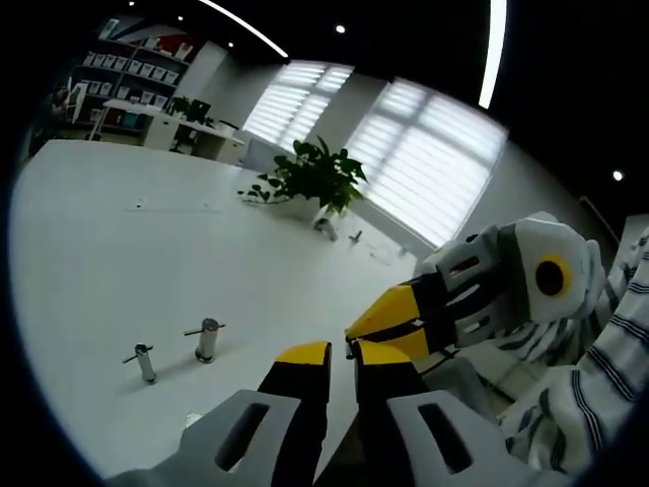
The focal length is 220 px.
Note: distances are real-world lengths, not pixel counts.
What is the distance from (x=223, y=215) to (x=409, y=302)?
0.578m

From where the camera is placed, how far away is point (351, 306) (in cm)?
52.4

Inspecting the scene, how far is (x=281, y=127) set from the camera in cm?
311.6

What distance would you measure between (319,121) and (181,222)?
9.613 feet

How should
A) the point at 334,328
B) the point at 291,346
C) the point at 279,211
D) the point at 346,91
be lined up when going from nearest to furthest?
the point at 291,346 < the point at 334,328 < the point at 279,211 < the point at 346,91

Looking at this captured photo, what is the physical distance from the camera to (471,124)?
1995mm

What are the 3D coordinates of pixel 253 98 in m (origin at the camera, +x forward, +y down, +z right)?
(3.418, -3.117, -1.799)

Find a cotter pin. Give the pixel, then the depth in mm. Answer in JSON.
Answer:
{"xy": [204, 329], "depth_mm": 178}

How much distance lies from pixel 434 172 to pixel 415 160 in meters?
0.275

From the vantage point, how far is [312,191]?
0.839 m

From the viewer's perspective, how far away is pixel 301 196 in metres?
0.860

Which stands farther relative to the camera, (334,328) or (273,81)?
(273,81)

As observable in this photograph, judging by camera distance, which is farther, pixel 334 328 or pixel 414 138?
pixel 414 138

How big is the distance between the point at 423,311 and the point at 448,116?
9.653ft

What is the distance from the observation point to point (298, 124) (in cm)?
297.9

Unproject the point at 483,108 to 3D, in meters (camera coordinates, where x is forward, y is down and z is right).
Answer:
(1.864, -1.816, 1.853)

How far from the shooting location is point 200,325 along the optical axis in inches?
9.35

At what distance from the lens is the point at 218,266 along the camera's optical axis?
14.36 inches
